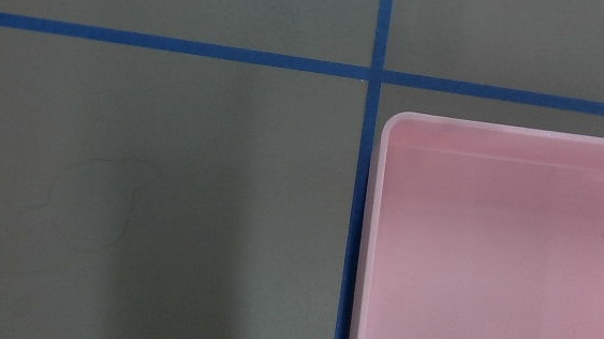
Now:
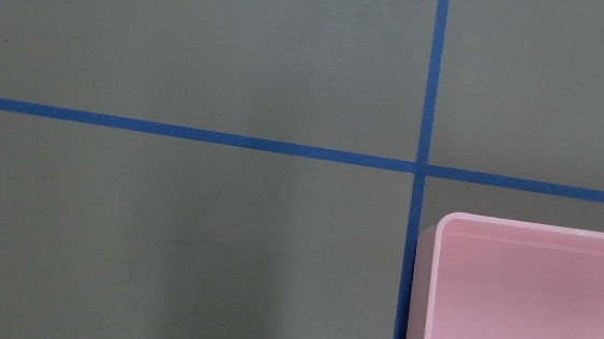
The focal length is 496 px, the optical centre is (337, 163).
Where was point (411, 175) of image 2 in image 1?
[365, 82]
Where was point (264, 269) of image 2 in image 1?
[201, 189]
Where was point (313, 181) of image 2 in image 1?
[254, 90]
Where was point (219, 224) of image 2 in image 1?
[148, 139]
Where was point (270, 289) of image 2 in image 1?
[208, 209]
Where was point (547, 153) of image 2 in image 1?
[518, 57]
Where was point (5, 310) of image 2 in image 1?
out of view
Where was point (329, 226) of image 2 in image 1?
[273, 141]
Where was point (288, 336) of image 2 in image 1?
[229, 259]
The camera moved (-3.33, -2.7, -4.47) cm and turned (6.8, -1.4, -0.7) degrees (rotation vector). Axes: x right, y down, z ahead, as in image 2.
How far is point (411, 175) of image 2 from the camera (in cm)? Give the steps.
In image 1: (365, 82)
Lens distortion: small
With the camera's turn undone = (365, 82) rotated by (-6.8, 1.4, 0.7) degrees = (377, 142)
Parallax in x = 377 - 411 = -34 px
Pixels from centre = 377 - 337 = 40 px
Depth = (focal length * move right - pixels from centre * move ahead) / parallax = (496 * (-3.33) - 40 * (-4.47)) / (-34) = (-1651.68 - (-178.8)) / (-34) = -1472.88 / (-34) = 43.3 cm
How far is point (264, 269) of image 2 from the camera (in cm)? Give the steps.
In image 1: (201, 189)
Lens distortion: small
With the camera's turn undone = (201, 189) rotated by (-6.8, 1.4, 0.7) degrees = (212, 247)
Parallax in x = 212 - 264 = -52 px
Pixels from centre = 212 - 337 = -125 px
Depth = (focal length * move right - pixels from centre * move ahead) / parallax = (496 * (-3.33) - (-125) * (-4.47)) / (-52) = (-1651.68 - 558.75) / (-52) = -2210.43 / (-52) = 42.5 cm
